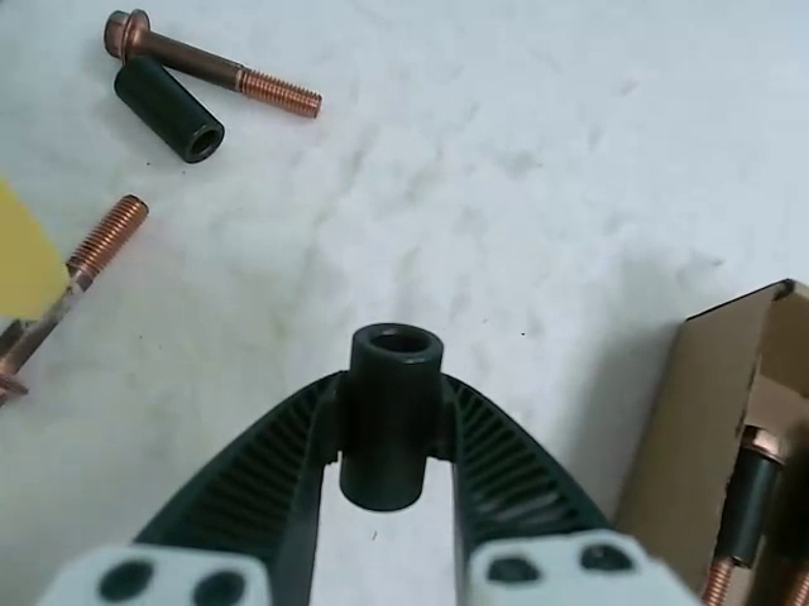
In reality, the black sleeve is 2.1 cm wide.
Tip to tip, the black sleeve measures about 4.2 cm.
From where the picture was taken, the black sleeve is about 12.0 cm away.
